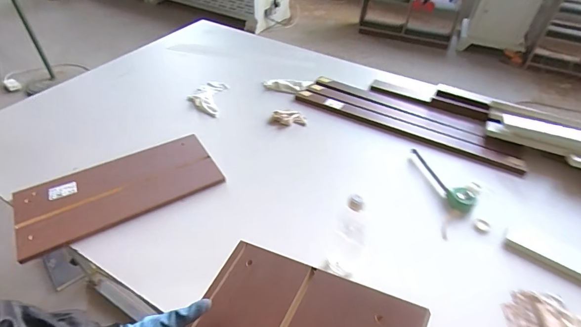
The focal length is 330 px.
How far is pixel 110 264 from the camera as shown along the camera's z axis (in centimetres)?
82.2

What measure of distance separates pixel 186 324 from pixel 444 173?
789 mm

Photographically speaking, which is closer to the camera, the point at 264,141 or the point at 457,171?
the point at 457,171

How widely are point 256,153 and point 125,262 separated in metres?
0.533

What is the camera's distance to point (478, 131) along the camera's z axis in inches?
44.17

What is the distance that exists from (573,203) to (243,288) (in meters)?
0.948

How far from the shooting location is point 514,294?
70.6 centimetres

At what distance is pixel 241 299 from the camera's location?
52.2cm

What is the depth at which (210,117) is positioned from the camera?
1160 mm

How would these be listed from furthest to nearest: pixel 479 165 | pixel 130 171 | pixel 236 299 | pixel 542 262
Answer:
pixel 479 165 → pixel 130 171 → pixel 542 262 → pixel 236 299

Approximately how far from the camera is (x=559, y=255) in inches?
30.30

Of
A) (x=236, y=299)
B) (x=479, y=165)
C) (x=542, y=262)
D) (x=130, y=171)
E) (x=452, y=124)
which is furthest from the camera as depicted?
(x=452, y=124)

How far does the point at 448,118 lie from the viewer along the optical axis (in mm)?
1189

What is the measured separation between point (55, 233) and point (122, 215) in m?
0.142

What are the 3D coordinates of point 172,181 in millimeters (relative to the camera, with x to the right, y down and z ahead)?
(-321, 49, 900)

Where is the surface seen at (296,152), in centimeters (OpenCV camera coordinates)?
(2.0, -3.8, 114.6)

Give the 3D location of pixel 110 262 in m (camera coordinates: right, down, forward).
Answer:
(-0.445, 0.244, 0.821)

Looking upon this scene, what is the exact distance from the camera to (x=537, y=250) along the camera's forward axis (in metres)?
0.784

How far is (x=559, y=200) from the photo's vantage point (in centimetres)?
92.4

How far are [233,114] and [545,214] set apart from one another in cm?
96.6

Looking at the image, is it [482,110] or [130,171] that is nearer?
[130,171]

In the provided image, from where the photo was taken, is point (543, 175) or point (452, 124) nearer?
point (543, 175)

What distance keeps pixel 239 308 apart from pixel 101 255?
1.588 feet
